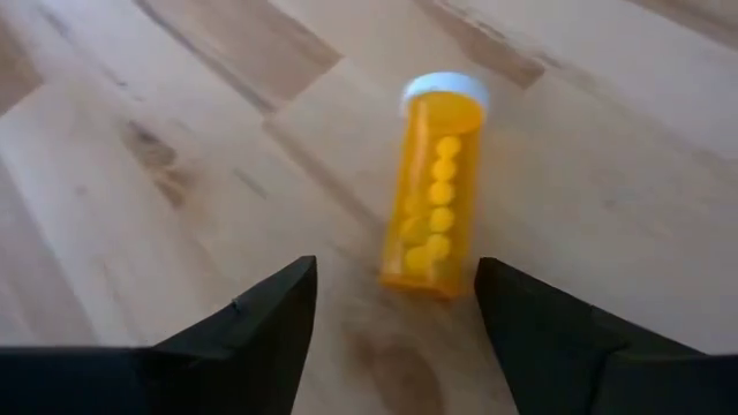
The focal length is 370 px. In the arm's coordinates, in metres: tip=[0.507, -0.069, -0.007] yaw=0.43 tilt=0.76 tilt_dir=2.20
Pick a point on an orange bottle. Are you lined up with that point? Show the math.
Orange bottle: pixel (438, 183)
Spot straight below the gripper: (405, 275)
Offset right in the picture ≈ 0.012 m
Offset up in the picture ≈ 0.023 m
Picture right, in the arm's axes = (cos(yaw), sin(yaw)) = (cos(0.43), sin(0.43)) = (0.909, 0.417)
Picture up, in the arm's axes = (-sin(yaw), cos(yaw)) = (-0.417, 0.909)
Move = offset right * picture right + offset up * picture up = 0.012 * (0.909, 0.417) + 0.023 * (-0.417, 0.909) = (0.001, 0.026) m
New position = tip + move = (0.507, -0.069) + (0.001, 0.026) = (0.508, -0.043) m
Distance to move = sqrt(0.001^2 + 0.026^2) = 0.026 m
Lined up (within 0.02 m)? 0.026 >= 0.02, so no
